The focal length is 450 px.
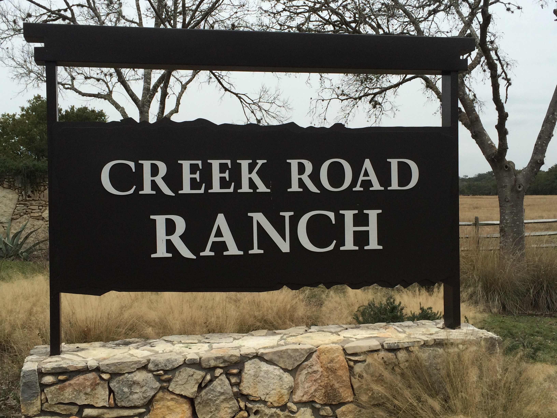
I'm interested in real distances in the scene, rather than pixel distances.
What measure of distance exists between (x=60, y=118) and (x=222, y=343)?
26299mm

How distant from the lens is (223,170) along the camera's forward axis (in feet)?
10.7

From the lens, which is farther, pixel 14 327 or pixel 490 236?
pixel 490 236

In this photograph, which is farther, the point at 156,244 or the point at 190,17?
the point at 190,17

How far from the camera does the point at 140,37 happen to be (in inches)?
126

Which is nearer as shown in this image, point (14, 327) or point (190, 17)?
point (14, 327)

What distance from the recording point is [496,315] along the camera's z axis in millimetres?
6168

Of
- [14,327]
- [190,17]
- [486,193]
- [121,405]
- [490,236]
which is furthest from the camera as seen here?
[486,193]

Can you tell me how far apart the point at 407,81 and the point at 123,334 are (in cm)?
737

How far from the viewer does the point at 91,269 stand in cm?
315

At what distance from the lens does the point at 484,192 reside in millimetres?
50094

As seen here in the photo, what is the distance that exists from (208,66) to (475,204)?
135 ft

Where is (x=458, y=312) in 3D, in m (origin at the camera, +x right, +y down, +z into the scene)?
(1.38, 0.80, 3.46)

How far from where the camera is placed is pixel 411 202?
343 cm

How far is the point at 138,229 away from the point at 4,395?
2156mm

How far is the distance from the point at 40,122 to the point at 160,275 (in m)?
28.0

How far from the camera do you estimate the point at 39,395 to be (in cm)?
288

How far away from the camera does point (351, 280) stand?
3369 millimetres

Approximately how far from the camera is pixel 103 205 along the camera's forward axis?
3.17m

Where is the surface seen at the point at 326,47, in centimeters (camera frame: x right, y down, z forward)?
(36, -121, 339)

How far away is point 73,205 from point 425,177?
2570 millimetres

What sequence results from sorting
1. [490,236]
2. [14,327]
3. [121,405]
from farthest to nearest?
1. [490,236]
2. [14,327]
3. [121,405]

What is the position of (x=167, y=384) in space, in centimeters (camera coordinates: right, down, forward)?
(-74, 117, 300)
